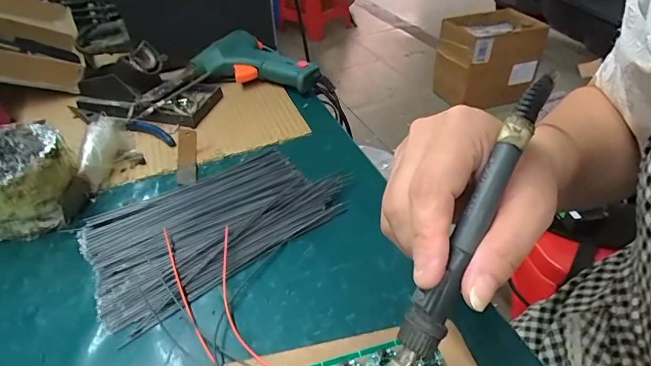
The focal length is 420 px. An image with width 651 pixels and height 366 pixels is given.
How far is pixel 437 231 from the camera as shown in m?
0.183

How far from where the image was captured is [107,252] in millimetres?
323

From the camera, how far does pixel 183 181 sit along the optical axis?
39.5 cm

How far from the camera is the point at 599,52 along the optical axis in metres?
2.269

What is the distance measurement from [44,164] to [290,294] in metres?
0.226

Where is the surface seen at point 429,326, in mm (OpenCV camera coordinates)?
(46, 64, 185)

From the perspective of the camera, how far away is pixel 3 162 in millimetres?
340

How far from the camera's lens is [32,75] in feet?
1.717

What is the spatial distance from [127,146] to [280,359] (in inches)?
11.35

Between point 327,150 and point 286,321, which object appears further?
point 327,150

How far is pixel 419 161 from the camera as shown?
0.205 metres

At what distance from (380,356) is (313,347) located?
0.045 meters

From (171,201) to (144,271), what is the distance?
0.076m

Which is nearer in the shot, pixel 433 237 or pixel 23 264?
pixel 433 237

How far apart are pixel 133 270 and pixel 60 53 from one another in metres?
0.426

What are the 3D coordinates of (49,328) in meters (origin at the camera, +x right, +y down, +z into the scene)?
(-0.188, 0.099, 0.285)

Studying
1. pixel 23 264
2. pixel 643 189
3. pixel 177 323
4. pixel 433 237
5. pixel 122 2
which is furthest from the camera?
pixel 122 2

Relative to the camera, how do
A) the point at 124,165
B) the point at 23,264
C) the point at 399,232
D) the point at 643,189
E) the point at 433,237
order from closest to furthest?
1. the point at 433,237
2. the point at 399,232
3. the point at 643,189
4. the point at 23,264
5. the point at 124,165

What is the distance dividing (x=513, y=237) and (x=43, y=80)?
0.575 meters

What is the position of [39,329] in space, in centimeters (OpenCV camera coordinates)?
(-19.5, 10.0, 28.5)

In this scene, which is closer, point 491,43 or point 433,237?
point 433,237

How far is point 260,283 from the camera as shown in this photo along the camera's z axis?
11.79 inches

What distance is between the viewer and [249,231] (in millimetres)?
328
